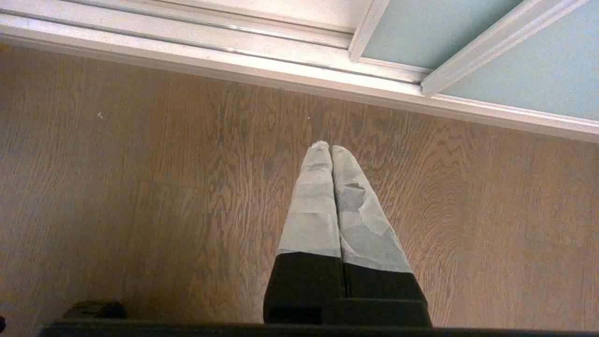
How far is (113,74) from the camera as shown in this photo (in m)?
0.604

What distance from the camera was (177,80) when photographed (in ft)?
2.000

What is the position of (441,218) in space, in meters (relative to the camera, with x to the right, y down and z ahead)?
(0.296, 0.106, 0.632)

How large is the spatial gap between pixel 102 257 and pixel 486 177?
814mm

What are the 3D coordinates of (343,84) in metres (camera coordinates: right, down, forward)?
(0.077, -0.156, 0.557)

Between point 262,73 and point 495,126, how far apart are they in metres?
0.502

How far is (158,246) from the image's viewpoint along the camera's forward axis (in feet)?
1.971

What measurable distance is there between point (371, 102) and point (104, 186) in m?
0.568

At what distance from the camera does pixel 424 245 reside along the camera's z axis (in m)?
0.630

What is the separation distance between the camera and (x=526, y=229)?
0.640 m

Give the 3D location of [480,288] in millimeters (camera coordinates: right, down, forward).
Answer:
(383, 257, 634)

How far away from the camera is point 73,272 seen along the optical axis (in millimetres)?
590

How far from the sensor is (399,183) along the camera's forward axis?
62.8 centimetres

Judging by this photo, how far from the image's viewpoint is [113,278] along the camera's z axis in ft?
1.949

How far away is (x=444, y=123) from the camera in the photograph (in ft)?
2.072

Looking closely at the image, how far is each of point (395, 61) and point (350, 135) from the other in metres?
0.168

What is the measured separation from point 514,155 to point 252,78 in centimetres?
58.2

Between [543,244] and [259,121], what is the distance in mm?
666
